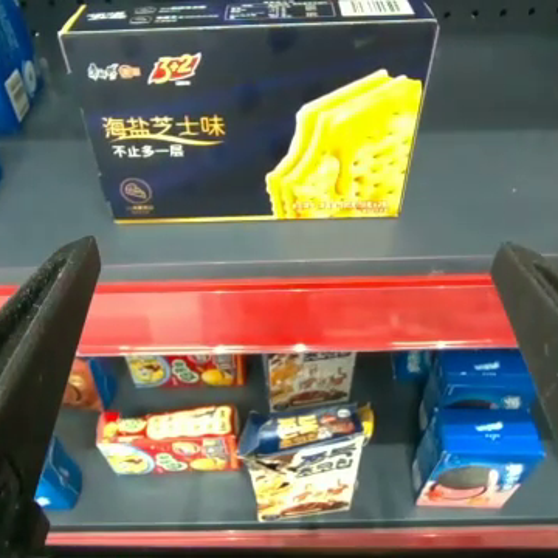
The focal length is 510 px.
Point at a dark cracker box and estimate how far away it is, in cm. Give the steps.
Location: (264, 115)
Edge pixels: (82, 111), (420, 111)
Span in pixels = 420 - 82 = 338 px
Actual span: about 15.7 cm
Depth = focal length * actual span / span in pixels = 510 * 15.7 / 338 = 23.7 cm
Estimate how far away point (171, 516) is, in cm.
55.5
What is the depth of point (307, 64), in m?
0.22
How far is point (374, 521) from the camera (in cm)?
55.0
